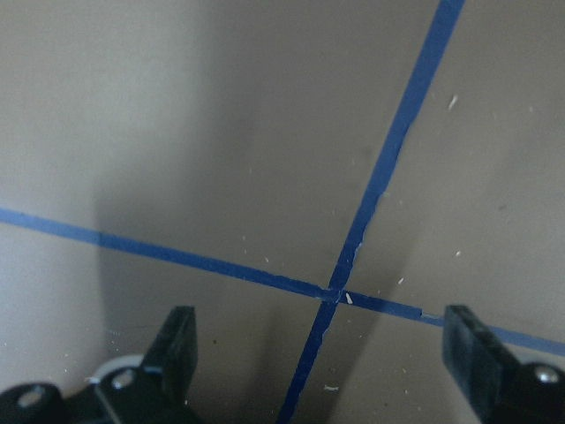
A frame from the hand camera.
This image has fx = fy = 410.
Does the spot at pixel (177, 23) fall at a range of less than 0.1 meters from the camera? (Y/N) N.
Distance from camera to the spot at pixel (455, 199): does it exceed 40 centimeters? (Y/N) N.
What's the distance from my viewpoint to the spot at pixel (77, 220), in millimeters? Approximately 237 millimeters.
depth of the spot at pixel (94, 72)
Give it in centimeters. Roughly 19.8 centimeters.
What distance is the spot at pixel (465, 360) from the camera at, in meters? Looks like 0.124 meters.
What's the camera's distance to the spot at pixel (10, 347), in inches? About 11.4 inches.
